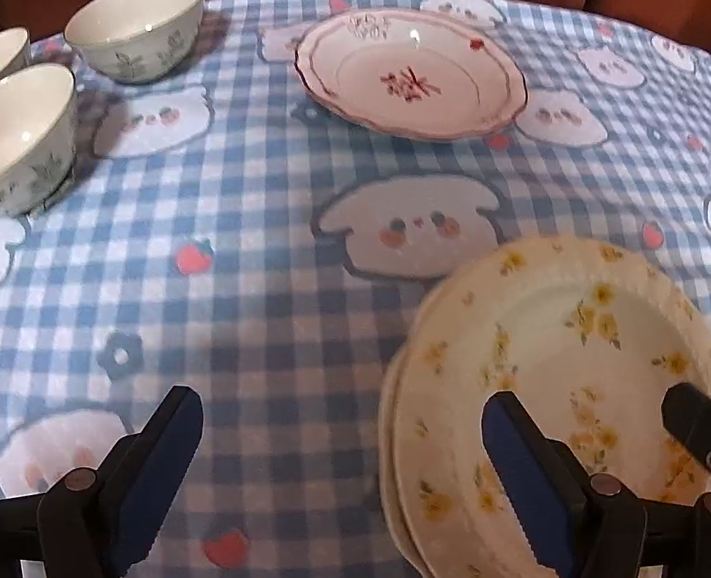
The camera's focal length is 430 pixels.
The surface at (492, 560) is at a depth of 13.9 centimetres.
Straight-line distance, the surface at (303, 340) to the surface at (535, 501): 16.1 centimetres.
In the comparison between the surface at (535, 501) and the surface at (54, 258), the closer to the camera is the surface at (535, 501).
In terms of distance to the camera, between the surface at (238, 411) and the surface at (566, 572) the larger belongs to the surface at (238, 411).
